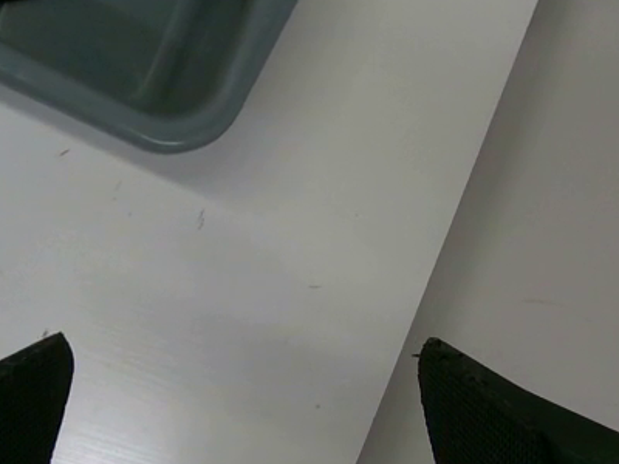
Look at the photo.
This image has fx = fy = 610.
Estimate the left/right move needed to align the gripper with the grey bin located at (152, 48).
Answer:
For the grey bin located at (152, 48): 3.4 inches to the left.
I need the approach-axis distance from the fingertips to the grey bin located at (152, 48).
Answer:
About 13.8 inches along the axis.
